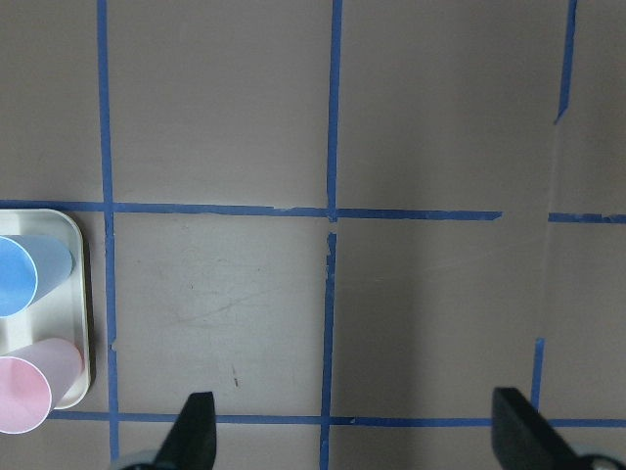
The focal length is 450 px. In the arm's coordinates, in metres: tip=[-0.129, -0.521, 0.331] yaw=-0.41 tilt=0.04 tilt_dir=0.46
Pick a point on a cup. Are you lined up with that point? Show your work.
Cup: at (55, 369)
Where the gripper would land: (321, 263)
Error right in the image ≈ -0.264 m
Error up in the image ≈ -0.090 m
Image right, in the arm's axes = (cos(yaw), sin(yaw)) = (cos(-0.41), sin(-0.41)) = (0.917, -0.399)
Image up, in the arm's axes = (-sin(yaw), cos(yaw)) = (0.399, 0.917)
Move = error right * image right + error up * image up = -0.264 * (0.917, -0.399) + (-0.090) * (0.399, 0.917) = (-0.278, 0.023) m
Goal = tip + move = (-0.129, -0.521) + (-0.278, 0.023) = (-0.407, -0.498) m
Distance to move = sqrt((-0.278)^2 + 0.023^2) = 0.279 m
Lined up (within 0.02 m)? 0.279 >= 0.02, so no
